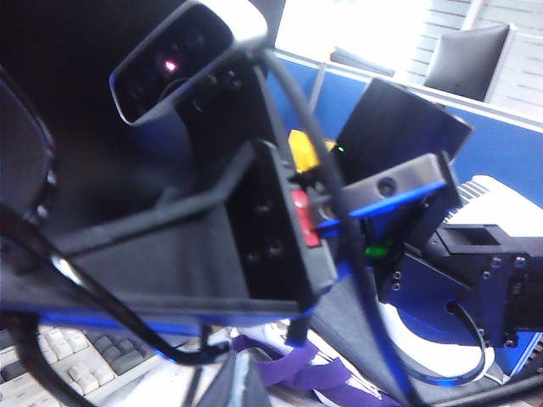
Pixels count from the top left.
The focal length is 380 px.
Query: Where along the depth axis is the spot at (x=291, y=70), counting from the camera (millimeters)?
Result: About 749 mm.
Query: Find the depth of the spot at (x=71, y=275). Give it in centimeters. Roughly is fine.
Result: 10 cm from the camera.
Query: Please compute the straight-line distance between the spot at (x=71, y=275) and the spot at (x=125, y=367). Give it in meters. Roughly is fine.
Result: About 0.44 m.
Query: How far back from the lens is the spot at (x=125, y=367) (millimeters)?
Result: I'd estimate 478 mm.
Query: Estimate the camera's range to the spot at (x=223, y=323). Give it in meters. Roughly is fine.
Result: It's about 0.13 m away.
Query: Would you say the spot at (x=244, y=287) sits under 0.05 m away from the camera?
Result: nope
